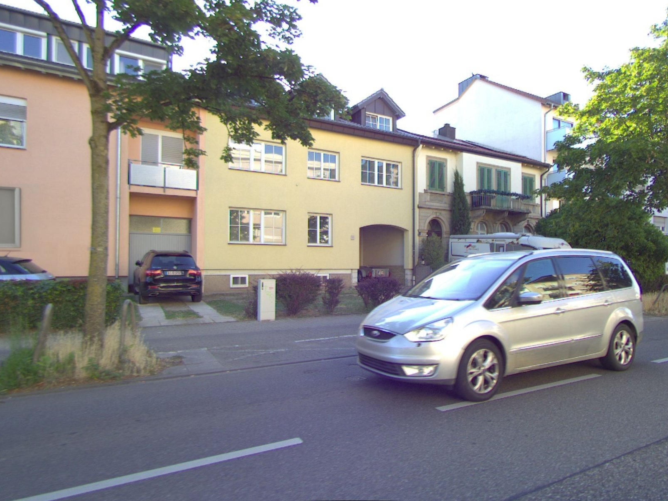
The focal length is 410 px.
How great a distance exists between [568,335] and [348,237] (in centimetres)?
1562

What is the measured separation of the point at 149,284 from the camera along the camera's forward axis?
12.7m

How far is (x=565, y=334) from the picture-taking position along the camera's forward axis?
5.15 meters

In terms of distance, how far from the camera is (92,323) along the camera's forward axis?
6.01 metres

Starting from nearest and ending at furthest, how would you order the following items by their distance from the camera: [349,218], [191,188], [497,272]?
[497,272] → [191,188] → [349,218]

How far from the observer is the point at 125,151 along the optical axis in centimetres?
1699

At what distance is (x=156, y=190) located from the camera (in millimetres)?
16623

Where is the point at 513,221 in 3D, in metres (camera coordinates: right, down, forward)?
(11.33, -1.76, 25.35)

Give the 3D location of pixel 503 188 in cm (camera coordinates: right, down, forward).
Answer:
(986, -343, 2342)

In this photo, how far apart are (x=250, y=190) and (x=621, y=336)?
49.8 ft

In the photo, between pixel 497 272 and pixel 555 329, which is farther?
pixel 497 272

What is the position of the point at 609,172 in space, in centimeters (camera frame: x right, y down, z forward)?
(947, -259, 1366)

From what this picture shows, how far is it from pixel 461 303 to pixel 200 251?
14212 mm

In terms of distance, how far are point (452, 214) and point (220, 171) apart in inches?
501

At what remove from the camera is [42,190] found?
14.9 metres

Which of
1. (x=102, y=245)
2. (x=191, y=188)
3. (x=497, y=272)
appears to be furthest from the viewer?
(x=191, y=188)

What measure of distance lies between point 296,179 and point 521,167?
16.2m

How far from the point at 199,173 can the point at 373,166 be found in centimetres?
875

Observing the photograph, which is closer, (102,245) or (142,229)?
(102,245)

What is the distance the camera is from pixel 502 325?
15.1 ft

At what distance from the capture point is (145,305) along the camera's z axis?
12.3 meters

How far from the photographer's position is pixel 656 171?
14.6 metres
